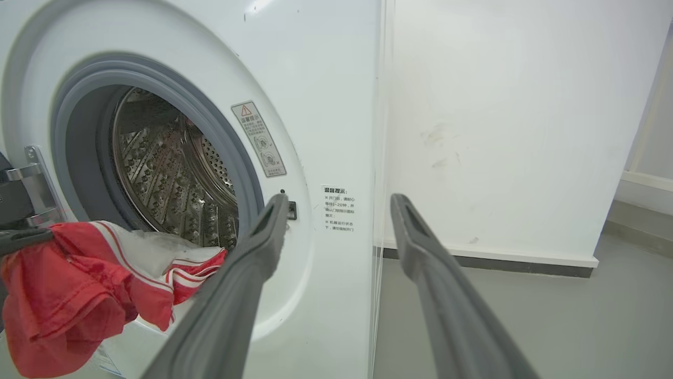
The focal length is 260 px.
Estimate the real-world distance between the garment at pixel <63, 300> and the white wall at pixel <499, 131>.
around 36.7 inches
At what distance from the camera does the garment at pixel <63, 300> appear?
around 8.8 inches
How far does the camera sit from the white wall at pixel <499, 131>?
around 29.3 inches
